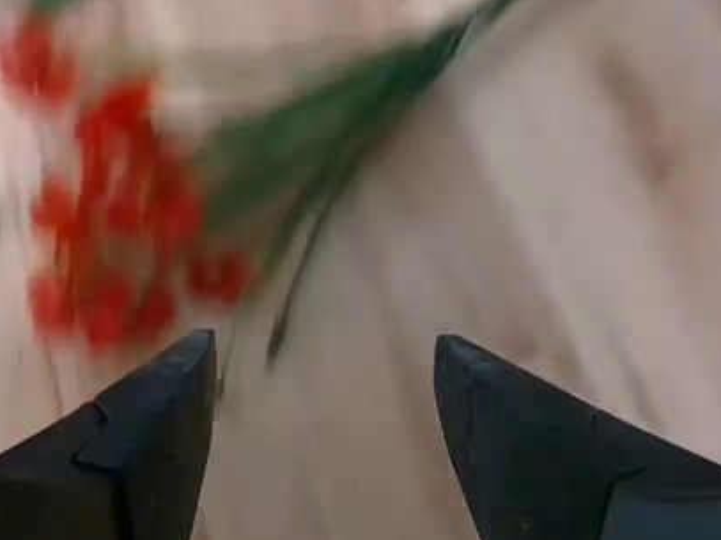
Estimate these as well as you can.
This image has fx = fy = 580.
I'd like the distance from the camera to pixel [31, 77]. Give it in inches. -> 8.5 in or so.
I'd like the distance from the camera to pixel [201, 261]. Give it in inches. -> 7.8 in or so.
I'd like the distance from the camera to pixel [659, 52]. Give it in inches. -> 8.1 in or so.
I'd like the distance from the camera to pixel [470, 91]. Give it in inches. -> 8.3 in or so.
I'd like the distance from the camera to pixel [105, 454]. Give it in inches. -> 2.3 in or so.
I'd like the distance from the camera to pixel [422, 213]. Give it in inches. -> 8.0 in or so.
